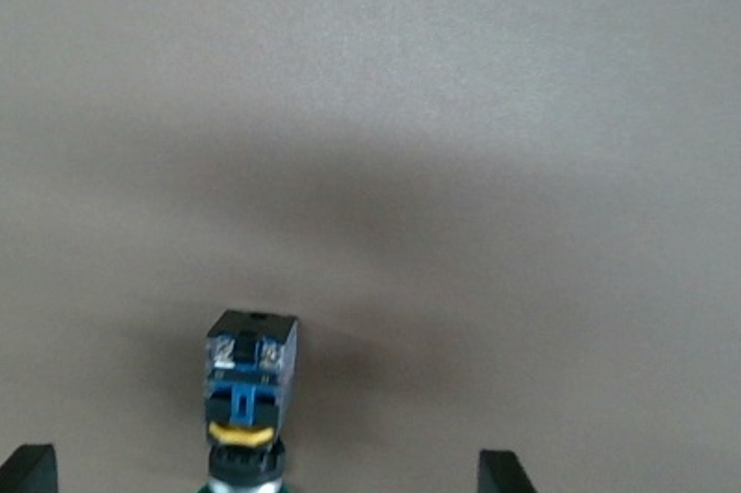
1. Left/right offset of the button at (x=249, y=412) with respect to the end effector (cm)?
The lateral move that lines the hand up with the button at (x=249, y=412) is 1.4 centimeters left.
2. Tell me how much farther the gripper must advance to line up with the button at (x=249, y=412). Give it in cm.
In the pointing direction, the distance still to close between the jaws and the button at (x=249, y=412) is 8.9 centimeters.
